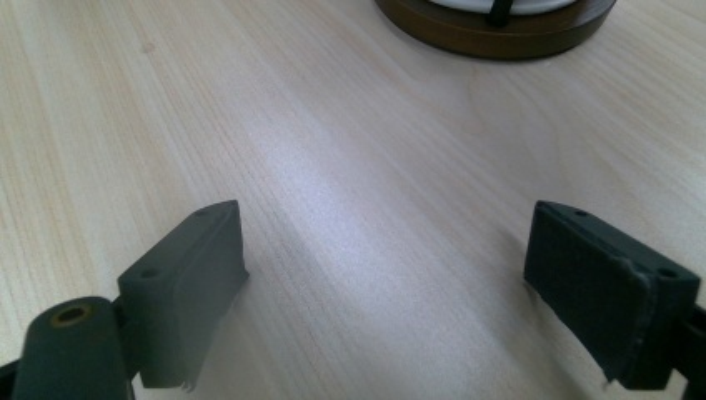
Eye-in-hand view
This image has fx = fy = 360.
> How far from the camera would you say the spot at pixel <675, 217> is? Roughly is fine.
Roughly 4 inches
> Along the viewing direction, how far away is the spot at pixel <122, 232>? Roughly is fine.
Roughly 4 inches
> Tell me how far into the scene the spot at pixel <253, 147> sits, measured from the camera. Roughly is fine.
Roughly 5 inches
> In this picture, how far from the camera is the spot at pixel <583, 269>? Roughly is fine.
Roughly 3 inches
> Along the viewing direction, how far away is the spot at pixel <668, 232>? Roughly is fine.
Roughly 4 inches
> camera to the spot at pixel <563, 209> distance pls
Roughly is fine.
Roughly 3 inches
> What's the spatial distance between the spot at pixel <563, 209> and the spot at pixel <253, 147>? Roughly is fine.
Roughly 4 inches
